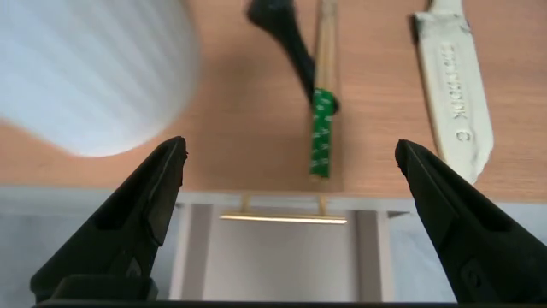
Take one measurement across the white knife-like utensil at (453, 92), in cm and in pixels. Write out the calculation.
Actual size ≈ 4.6 cm
Opposite edges: (425, 98), (483, 86)
Size in the image = sqrt((483 - 425)^2 + (98 - 86)^2) = 59 px
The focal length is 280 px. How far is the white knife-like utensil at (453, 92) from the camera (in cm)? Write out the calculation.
Depth = focal length * actual size / size in the image = 280 * 4.6 / 59 = 21.8 cm
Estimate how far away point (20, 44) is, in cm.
12.1
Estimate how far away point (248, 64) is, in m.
0.236
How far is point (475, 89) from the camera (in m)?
0.211
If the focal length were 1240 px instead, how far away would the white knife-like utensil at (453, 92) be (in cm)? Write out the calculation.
Depth = focal length * actual size / size in the image = 1240 * 4.6 / 59 = 96.7 cm
